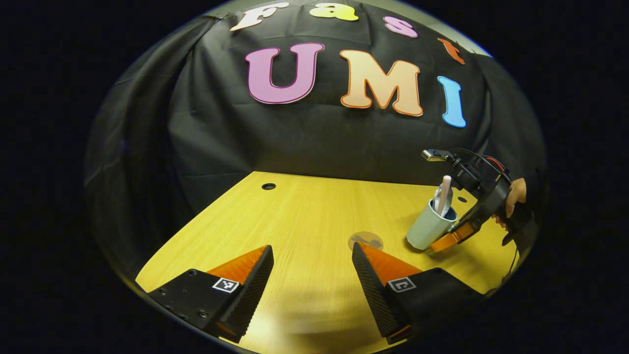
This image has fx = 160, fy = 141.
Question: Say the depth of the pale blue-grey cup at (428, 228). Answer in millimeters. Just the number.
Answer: 221

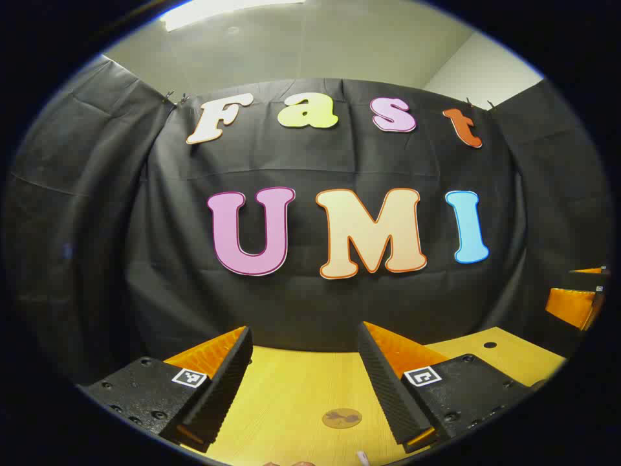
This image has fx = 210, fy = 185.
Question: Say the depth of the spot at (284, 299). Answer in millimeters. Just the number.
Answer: 591

